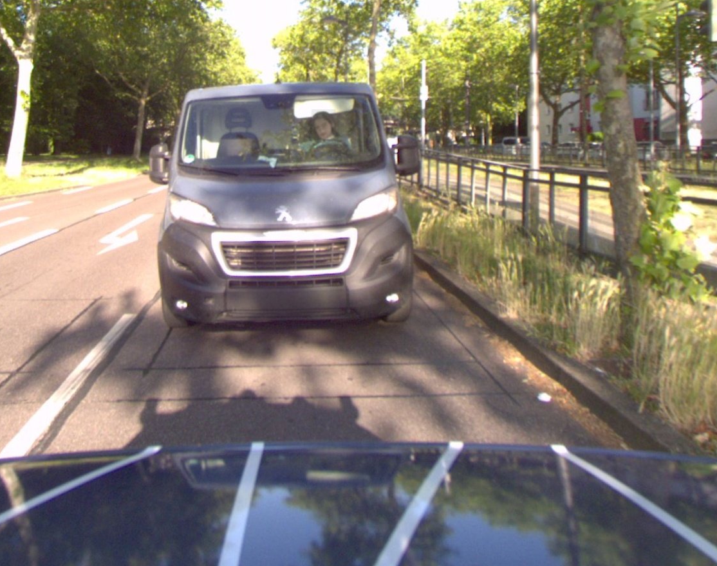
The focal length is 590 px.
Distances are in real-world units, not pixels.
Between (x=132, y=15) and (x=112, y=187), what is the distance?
7.70m

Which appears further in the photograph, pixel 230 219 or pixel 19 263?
pixel 19 263

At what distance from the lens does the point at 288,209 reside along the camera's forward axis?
438 centimetres

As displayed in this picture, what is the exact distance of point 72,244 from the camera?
9804 millimetres

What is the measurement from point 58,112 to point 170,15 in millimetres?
24117

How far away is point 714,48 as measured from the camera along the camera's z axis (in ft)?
20.2

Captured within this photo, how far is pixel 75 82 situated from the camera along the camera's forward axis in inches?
1641

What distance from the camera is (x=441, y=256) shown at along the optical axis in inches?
293

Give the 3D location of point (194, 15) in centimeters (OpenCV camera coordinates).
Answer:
(-737, -1162, 2342)

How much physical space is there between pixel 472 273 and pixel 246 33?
73697 mm

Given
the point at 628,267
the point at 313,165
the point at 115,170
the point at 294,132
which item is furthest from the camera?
the point at 115,170

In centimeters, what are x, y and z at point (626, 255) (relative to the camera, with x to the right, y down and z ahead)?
(182, -23, 460)

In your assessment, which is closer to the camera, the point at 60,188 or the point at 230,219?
the point at 230,219

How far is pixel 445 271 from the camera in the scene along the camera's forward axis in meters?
7.16

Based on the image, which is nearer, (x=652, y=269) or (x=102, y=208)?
(x=652, y=269)

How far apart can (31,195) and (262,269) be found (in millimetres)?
17334

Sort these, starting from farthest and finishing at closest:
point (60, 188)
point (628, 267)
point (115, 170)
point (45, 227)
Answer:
point (115, 170) → point (60, 188) → point (45, 227) → point (628, 267)

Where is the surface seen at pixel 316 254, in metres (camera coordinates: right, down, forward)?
(-0.34, -0.20, 4.20)

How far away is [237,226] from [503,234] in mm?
5606

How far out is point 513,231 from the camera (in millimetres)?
9695

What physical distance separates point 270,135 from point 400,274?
96.2 inches

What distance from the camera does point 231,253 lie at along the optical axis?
4.14m

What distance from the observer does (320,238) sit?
4.21 m
